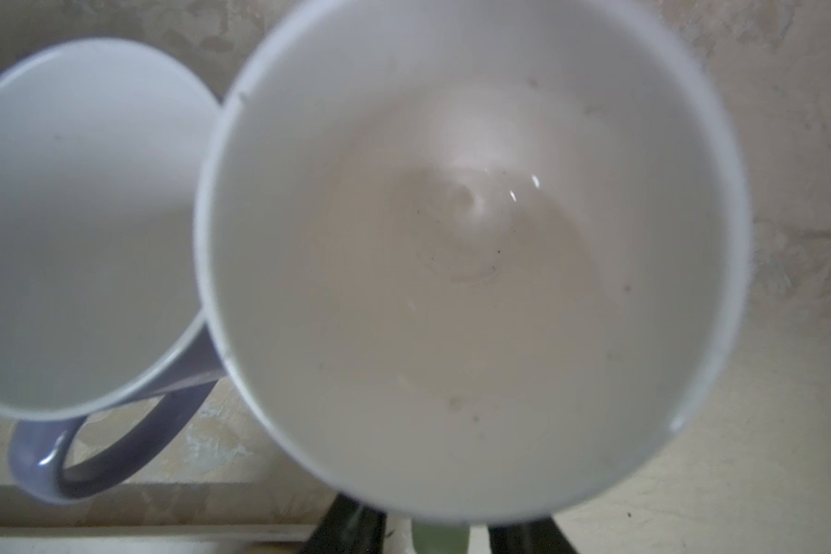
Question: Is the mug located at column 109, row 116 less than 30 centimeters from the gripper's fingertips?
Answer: yep

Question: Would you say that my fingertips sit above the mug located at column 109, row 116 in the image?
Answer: nope

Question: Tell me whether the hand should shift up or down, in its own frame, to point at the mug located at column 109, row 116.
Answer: up

